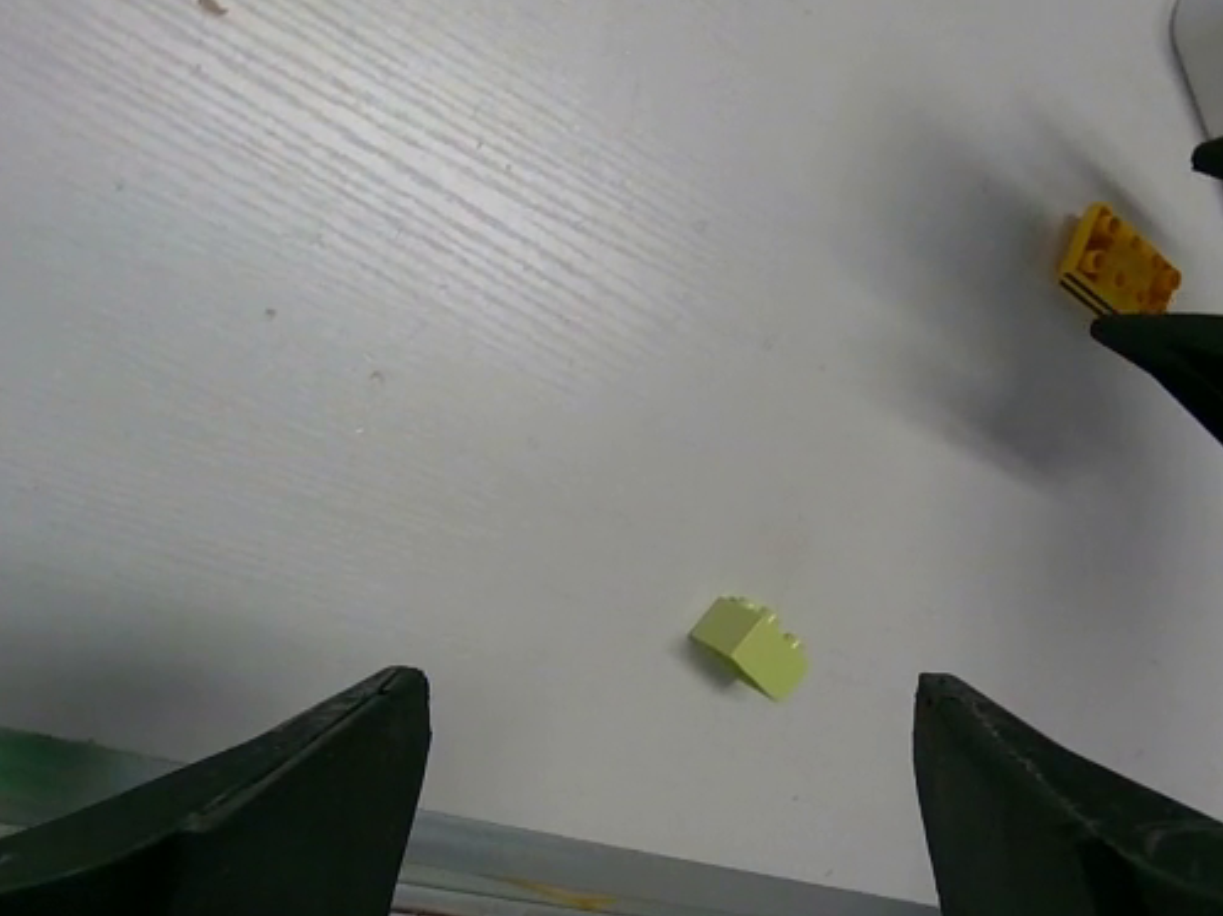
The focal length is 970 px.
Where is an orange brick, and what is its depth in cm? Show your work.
Pixel: (1118, 261)
Edges: (1083, 305), (1144, 237)
Size in pixels = √((1144 − 1083)² + (305 − 237)²) = 91 px
Real size ≈ 3.8 cm
Depth = focal length × real size / size in pixels = 970 × 3.8 / 91 = 40.5 cm
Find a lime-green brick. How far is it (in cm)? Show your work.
Pixel: (752, 647)
Edges: (708, 606), (802, 681)
Size in pixels = √((802 − 708)² + (681 − 606)²) = 120 px
Real size ≈ 4.6 cm
Depth = focal length × real size / size in pixels = 970 × 4.6 / 120 = 37.2 cm
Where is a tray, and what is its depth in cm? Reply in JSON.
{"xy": [1207, 47], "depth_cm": 41.4}
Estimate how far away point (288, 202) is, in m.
0.274
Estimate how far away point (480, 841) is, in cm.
35.5
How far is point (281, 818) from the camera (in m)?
0.099
